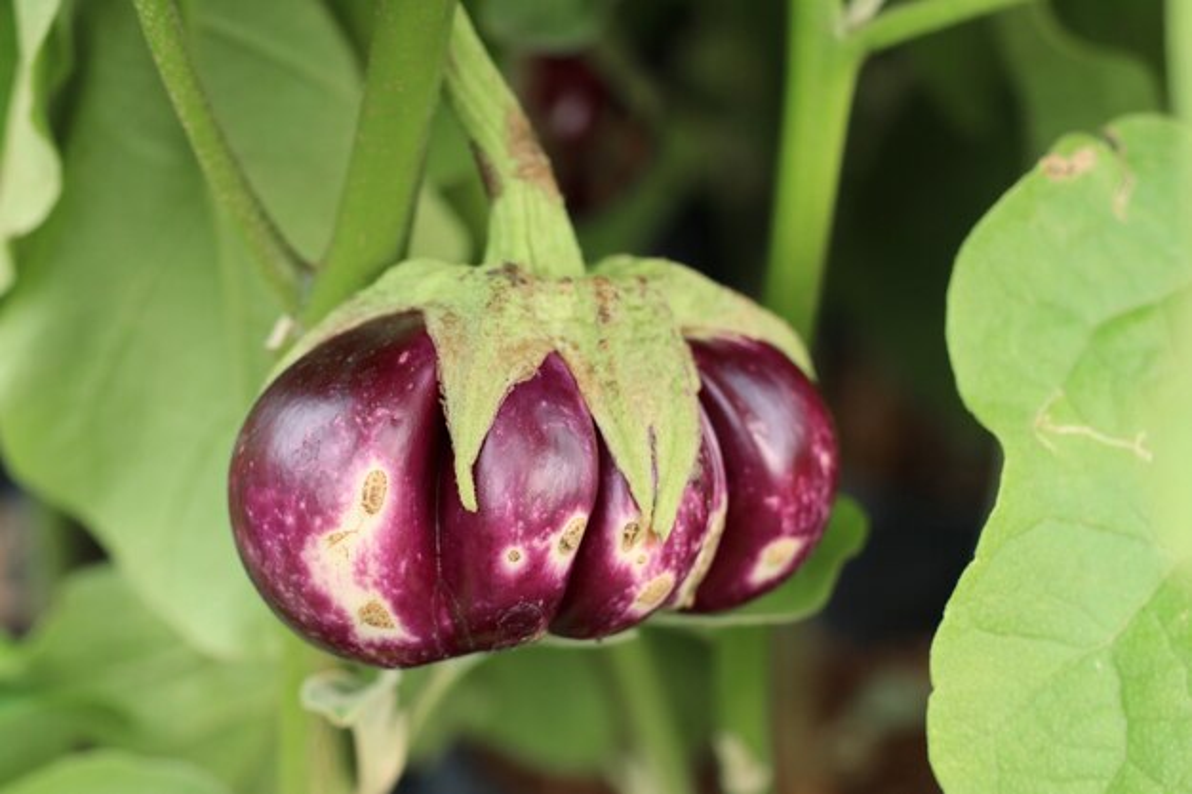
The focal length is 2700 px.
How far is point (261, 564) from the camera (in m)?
0.439
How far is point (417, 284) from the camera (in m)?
0.450
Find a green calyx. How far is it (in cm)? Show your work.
Location: (587, 337)
Edges: (332, 315), (804, 364)
Apparent size = sqrt((804 - 332)^2 + (364 - 315)^2) = 475 px
True size ≈ 7.7 cm
Distance from the camera = focal length * true size / apparent size = 2700 * 7.7 / 475 = 43.8 cm
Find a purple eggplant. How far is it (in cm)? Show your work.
Location: (537, 501)
Edges: (235, 513), (834, 484)
Apparent size = sqrt((834 - 235)^2 + (513 - 484)^2) = 600 px
True size ≈ 9.6 cm
Distance from the camera = focal length * true size / apparent size = 2700 * 9.6 / 600 = 43.2 cm
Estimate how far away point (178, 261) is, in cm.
58.4
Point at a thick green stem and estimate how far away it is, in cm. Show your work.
Location: (509, 164)
Edges: (456, 16), (553, 275)
Apparent size = sqrt((553 - 456)^2 + (275 - 16)^2) = 277 px
True size ≈ 4.8 cm
Distance from the camera = focal length * true size / apparent size = 2700 * 4.8 / 277 = 46.8 cm
